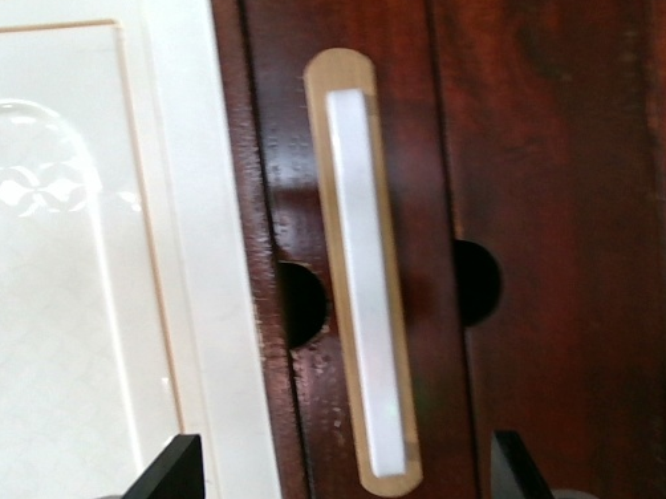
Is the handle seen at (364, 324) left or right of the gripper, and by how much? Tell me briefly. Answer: I'd say 0.6 centimetres right.
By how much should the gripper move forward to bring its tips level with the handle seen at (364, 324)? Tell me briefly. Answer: 4.5 centimetres in the pointing direction.
